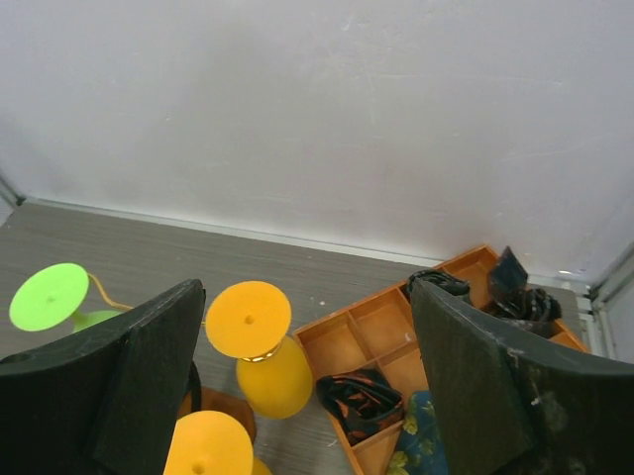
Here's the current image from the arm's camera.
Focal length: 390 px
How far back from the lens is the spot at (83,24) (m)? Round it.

roughly 0.50 m

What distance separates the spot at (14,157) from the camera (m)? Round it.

roughly 0.78 m

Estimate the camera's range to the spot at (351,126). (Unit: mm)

roughly 521 mm

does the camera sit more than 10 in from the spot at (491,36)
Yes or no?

yes

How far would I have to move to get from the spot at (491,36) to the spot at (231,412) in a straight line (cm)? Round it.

roughly 55 cm

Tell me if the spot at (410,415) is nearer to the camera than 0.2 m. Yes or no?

no

